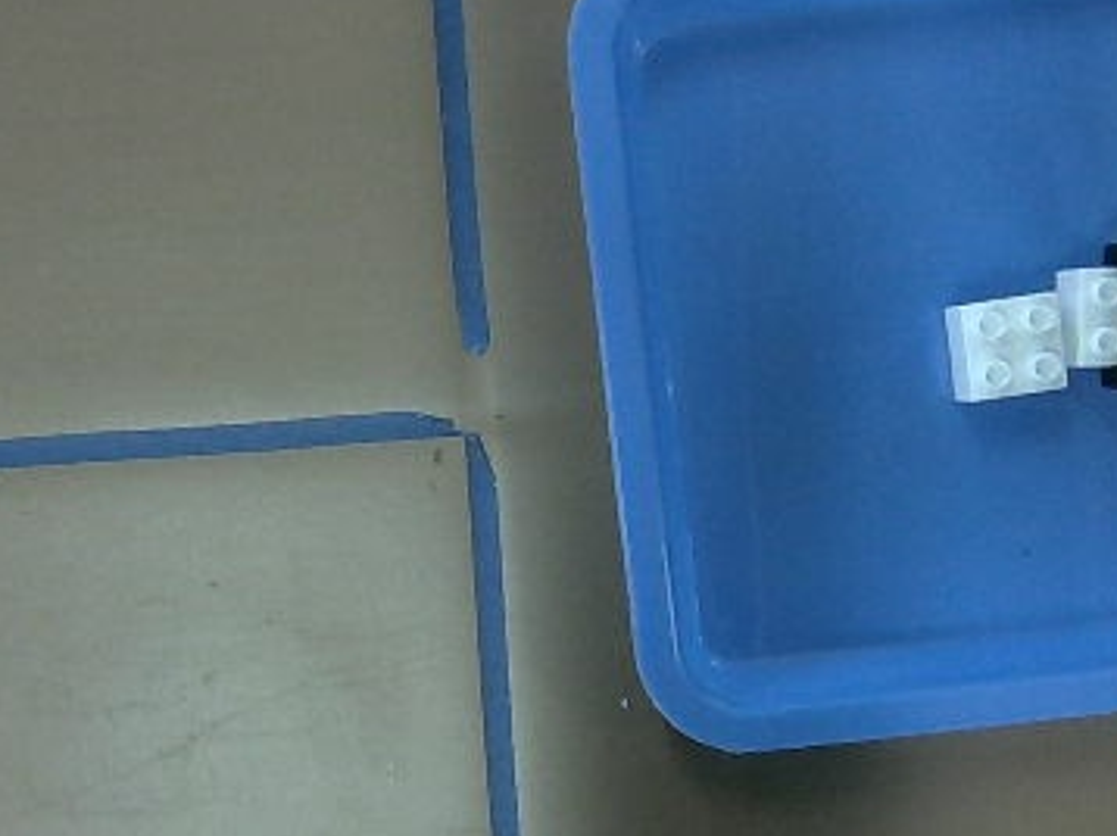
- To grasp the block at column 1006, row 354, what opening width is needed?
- 1.5in
